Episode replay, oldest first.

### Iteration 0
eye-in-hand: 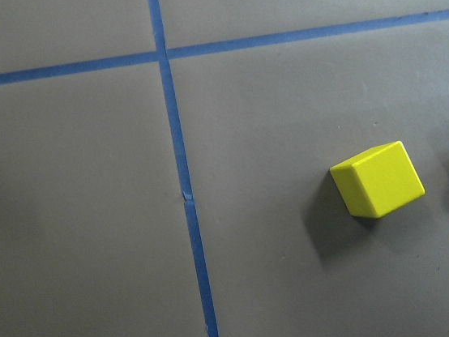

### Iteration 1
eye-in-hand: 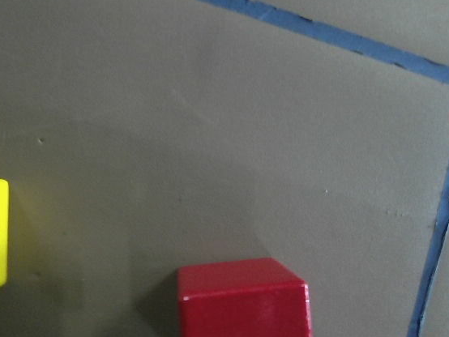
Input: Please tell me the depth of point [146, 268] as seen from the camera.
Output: 18.4 centimeters
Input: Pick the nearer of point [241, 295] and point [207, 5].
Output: point [241, 295]
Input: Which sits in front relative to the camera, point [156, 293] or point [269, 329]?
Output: point [269, 329]
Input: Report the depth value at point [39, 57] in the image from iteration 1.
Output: 18.3 centimeters
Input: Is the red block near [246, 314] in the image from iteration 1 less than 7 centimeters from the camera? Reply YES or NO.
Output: NO
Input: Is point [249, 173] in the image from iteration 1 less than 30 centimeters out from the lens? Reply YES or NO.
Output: YES
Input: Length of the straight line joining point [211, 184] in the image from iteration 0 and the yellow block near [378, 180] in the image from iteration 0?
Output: 14.2 centimeters
